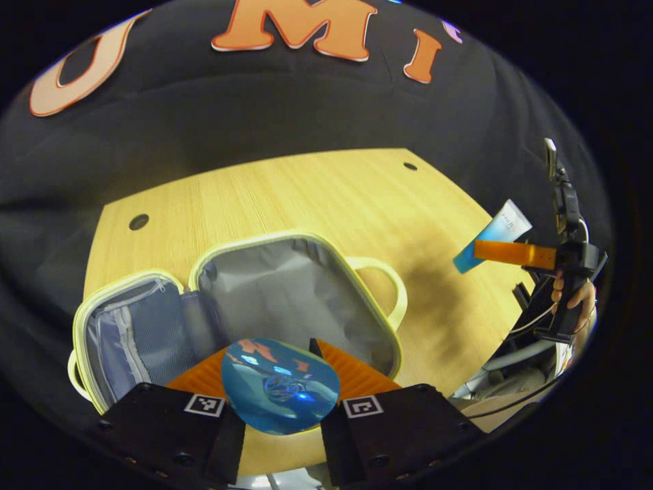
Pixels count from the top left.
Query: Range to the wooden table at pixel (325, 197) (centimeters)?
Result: Roughly 53.6cm.
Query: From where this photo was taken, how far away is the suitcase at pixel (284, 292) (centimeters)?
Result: Roughly 34.5cm.
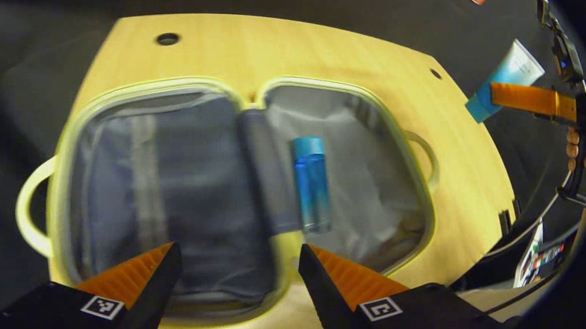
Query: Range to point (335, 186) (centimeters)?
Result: Roughly 34.9cm.
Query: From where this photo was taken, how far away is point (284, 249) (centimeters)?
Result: Roughly 22.3cm.
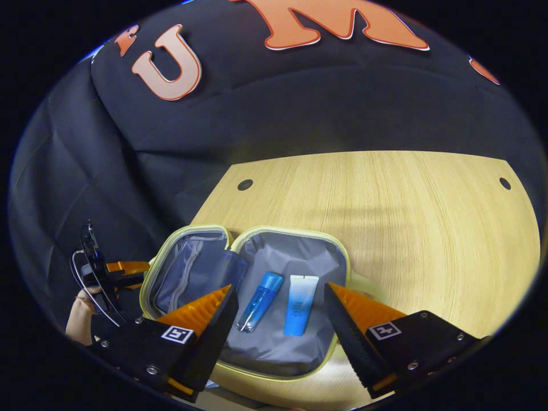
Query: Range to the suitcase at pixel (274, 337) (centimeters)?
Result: Roughly 22.1cm.
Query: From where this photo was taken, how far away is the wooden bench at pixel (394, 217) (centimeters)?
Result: Roughly 32.5cm.
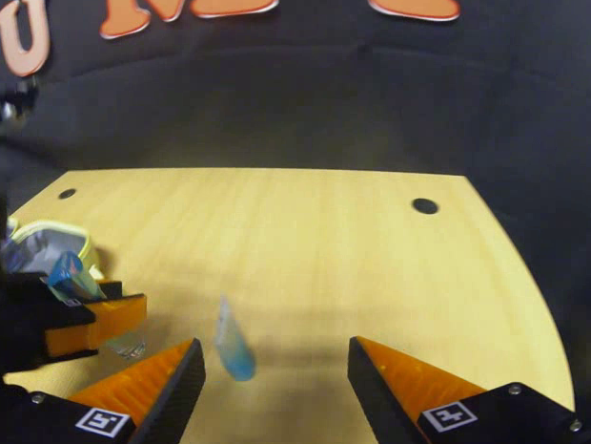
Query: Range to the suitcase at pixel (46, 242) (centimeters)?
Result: Roughly 42.0cm.
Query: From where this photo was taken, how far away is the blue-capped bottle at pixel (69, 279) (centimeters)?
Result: Roughly 17.4cm.
